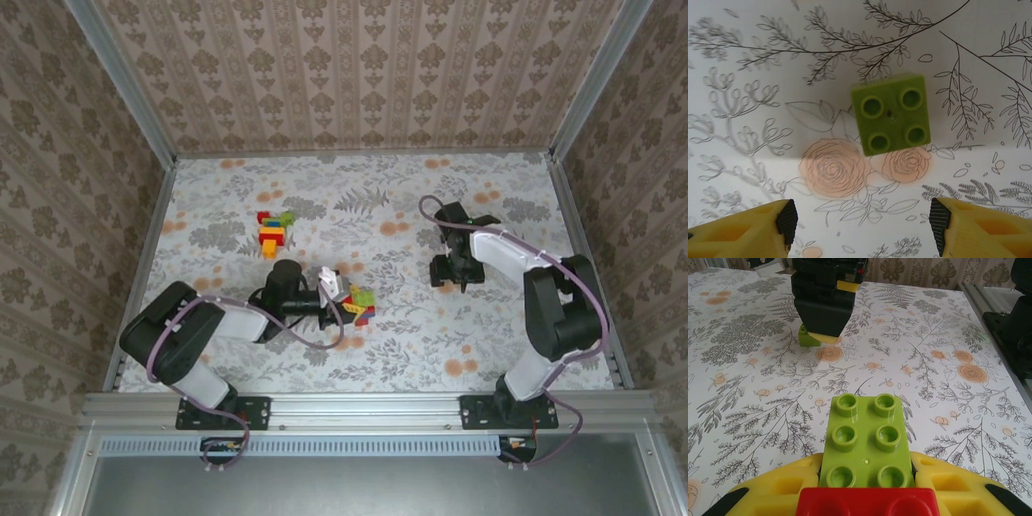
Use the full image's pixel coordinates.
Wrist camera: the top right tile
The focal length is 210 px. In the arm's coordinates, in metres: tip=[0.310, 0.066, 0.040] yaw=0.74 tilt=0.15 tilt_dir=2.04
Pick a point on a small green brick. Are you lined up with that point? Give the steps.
Small green brick: at (891, 114)
Spot straight below the gripper: (861, 175)
Gap right in the picture ≈ 0.012 m
Gap up in the picture ≈ 0.042 m
Picture right, in the arm's axes = (cos(yaw), sin(yaw)) = (cos(0.74), sin(0.74)) = (0.738, 0.674)
Picture up, in the arm's axes = (-sin(yaw), cos(yaw)) = (-0.674, 0.738)
Move = gap right × picture right + gap up × picture up = 0.012 × (0.738, 0.674) + 0.042 × (-0.674, 0.738) = (-0.019, 0.039) m
New position = tip + move = (0.310, 0.066) + (-0.019, 0.039) = (0.291, 0.105) m
Length of the move = √((-0.019)² + 0.039²) = 0.043 m
Lined up (within 0.02 m)? 0.043 ≥ 0.02, so no
